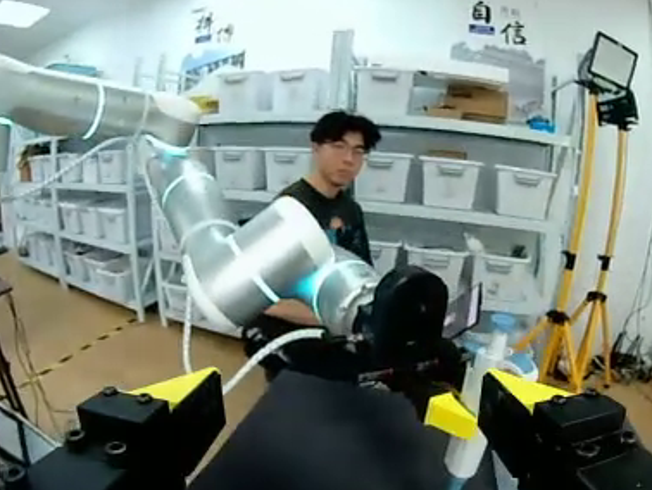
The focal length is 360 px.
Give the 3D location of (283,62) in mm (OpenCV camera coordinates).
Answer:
(-299, -1210, 2209)

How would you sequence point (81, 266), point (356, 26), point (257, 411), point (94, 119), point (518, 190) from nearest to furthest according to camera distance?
point (94, 119)
point (257, 411)
point (518, 190)
point (356, 26)
point (81, 266)

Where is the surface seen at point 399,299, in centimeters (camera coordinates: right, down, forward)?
(6.4, 4.8, 31.3)

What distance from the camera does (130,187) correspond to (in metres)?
2.126

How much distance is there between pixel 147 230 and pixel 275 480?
2378 millimetres

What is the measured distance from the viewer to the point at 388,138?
2037mm

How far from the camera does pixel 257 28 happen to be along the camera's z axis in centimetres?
221.2

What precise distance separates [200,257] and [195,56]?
2603 millimetres

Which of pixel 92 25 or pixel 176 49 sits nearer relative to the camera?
pixel 176 49

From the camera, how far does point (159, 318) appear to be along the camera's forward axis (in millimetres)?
2424

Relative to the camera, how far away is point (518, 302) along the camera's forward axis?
1608 mm

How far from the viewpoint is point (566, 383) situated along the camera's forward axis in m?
1.687

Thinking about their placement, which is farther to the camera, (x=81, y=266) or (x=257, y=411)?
(x=81, y=266)

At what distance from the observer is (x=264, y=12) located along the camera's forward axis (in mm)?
2174

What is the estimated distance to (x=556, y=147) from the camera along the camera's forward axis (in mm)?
1684

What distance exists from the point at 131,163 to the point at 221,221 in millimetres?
2051

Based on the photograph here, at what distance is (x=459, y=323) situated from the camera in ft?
3.361

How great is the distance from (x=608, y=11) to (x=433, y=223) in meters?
1.938

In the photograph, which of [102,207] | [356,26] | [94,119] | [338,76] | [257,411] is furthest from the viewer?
[102,207]

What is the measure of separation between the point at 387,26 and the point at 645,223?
2096 millimetres

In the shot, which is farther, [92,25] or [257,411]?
[92,25]

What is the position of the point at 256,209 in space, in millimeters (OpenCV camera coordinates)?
(-459, -231, 2353)

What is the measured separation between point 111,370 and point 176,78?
82.02 inches
